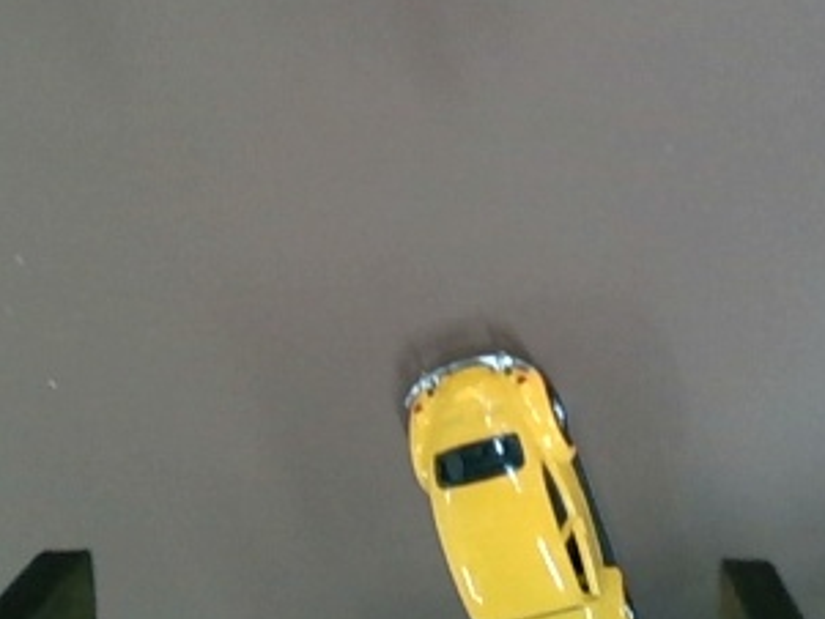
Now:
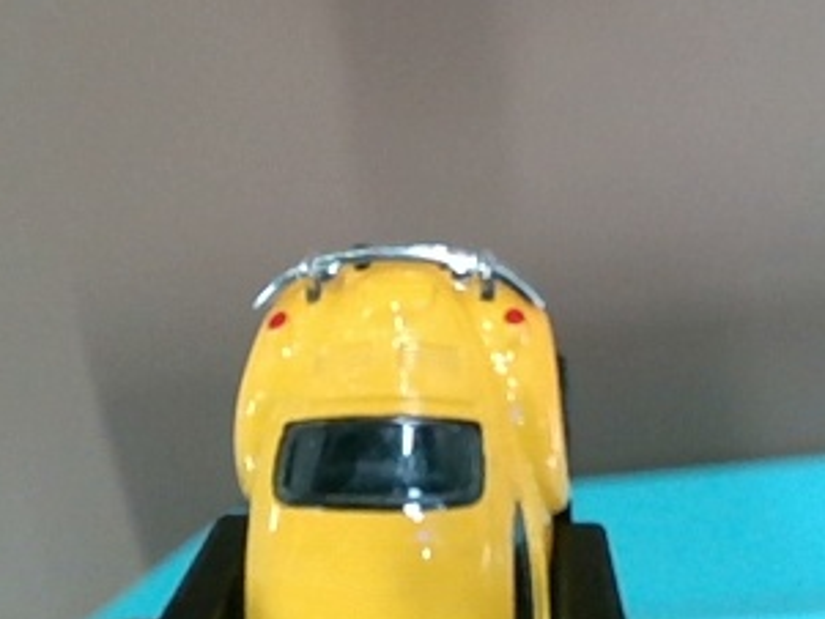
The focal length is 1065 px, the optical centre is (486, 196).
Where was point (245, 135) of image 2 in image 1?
[388, 487]
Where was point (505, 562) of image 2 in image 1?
moved
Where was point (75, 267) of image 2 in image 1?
out of view
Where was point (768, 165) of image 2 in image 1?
out of view
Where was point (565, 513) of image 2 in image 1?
on the gripper
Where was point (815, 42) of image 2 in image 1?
out of view
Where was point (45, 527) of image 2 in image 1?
out of view
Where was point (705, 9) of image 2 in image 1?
out of view
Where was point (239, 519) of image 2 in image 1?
on the gripper
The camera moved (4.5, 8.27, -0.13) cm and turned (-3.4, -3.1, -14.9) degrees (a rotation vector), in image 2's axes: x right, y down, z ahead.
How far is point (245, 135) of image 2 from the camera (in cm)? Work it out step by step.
Match in image 1: (388, 487)
Lens distortion: small
With the camera's turn undone = (388, 487) rotated by (3.4, 3.1, 14.9) degrees = (384, 393)
Disparity in y = 393 − 135 = 258 px
Pixels from centre = 393 − 196 = 197 px
Depth = (focal length × move down − pixels from centre × move ahead) ÷ disparity = (1065 × 8.27 − 197 × (-0.13)) ÷ 258 = (8807.55 − (-25.61)) ÷ 258 = 8833.16 ÷ 258 = 34.2 cm
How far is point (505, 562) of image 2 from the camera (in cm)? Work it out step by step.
Match in image 1: it moved, so can't triangulate
Estimated depth ≈ 13.2 cm
